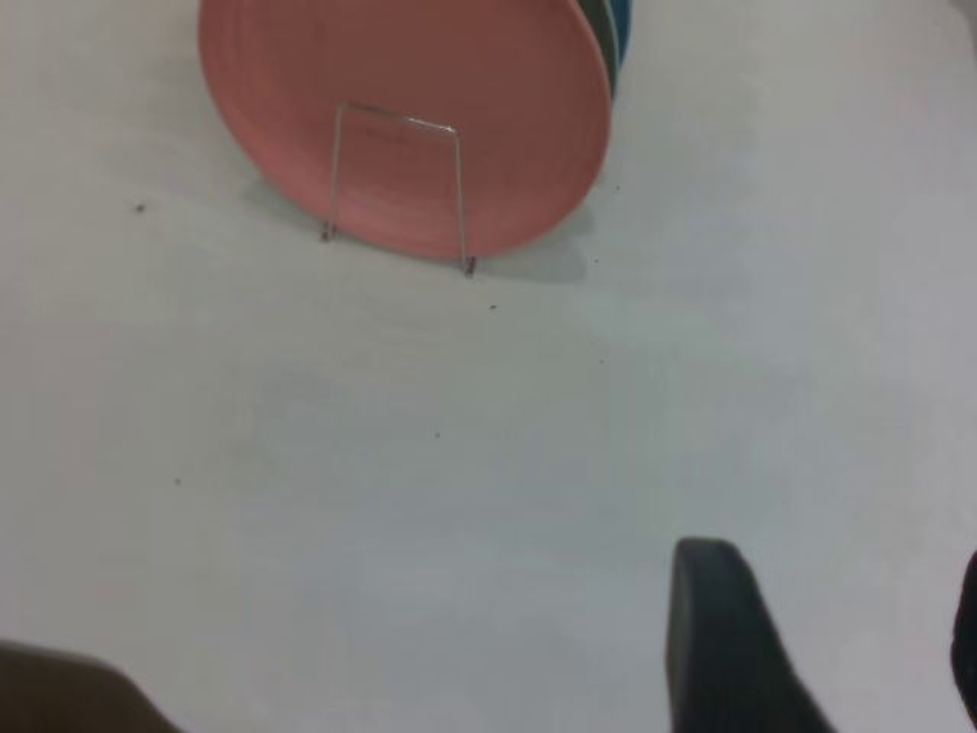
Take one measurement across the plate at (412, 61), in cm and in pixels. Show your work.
Real size ≈ 20.0 cm
Edge pixels: (235, 138), (608, 138)
Size in the image = 608 - 235 = 373 px
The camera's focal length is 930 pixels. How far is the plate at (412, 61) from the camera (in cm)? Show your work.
Distance from the camera = focal length * real size / size in the image = 930 * 20.0 / 373 = 49.9 cm
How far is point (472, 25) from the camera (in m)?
0.466
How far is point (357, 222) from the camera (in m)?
0.530
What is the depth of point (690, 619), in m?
0.104
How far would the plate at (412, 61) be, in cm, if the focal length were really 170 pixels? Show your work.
Distance from the camera = focal length * real size / size in the image = 170 * 20.0 / 373 = 9.1 cm
